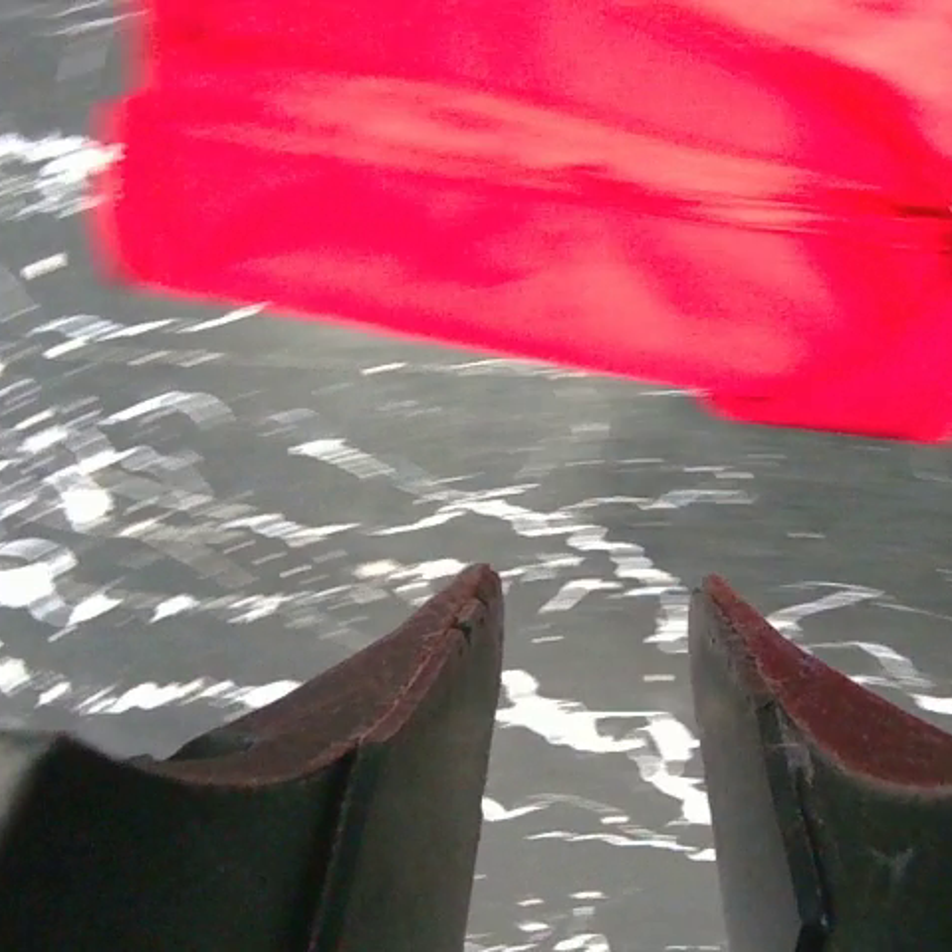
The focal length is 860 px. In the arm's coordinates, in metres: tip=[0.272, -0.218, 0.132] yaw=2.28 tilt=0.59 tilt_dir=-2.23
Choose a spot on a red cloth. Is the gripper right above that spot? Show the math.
Red cloth: at (617, 187)
Going straight down, the gripper lands at: (648, 427)
Error right in the image ≈ -0.010 m
Error up in the image ≈ 0.070 m
Image right, in the arm's axes = (cos(yaw), sin(yaw)) = (cos(2.28), sin(2.28)) = (-0.651, 0.759)
Image up, in the arm's axes = (-sin(yaw), cos(yaw)) = (-0.759, -0.651)
Move = error right × image right + error up × image up = -0.010 × (-0.651, 0.759) + 0.070 × (-0.759, -0.651) = (-0.047, -0.053) m
Target = tip + move = (0.272, -0.218) + (-0.047, -0.053) = (0.225, -0.271) m
Distance to move = √((-0.047)² + (-0.053)²) = 0.071 m
Lined up (within 0.02 m)? 0.071 ≥ 0.02, so no
